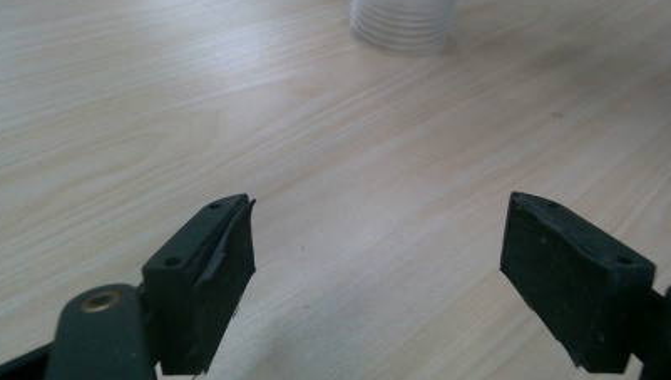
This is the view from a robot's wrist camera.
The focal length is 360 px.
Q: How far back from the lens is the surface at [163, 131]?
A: It's 0.186 meters away.
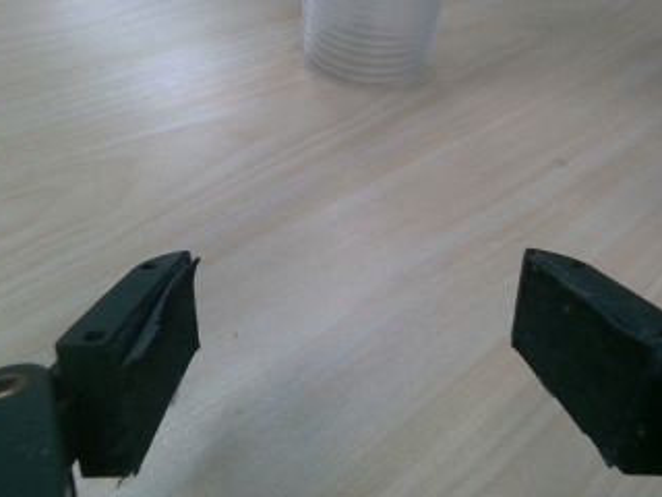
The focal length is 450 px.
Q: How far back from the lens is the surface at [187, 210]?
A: It's 0.176 meters away.
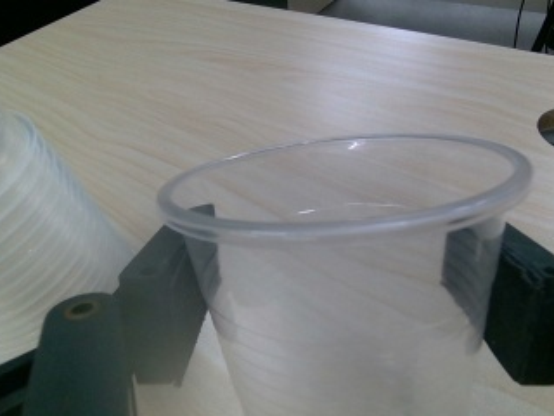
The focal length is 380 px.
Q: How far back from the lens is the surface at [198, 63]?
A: It's 0.345 meters away.
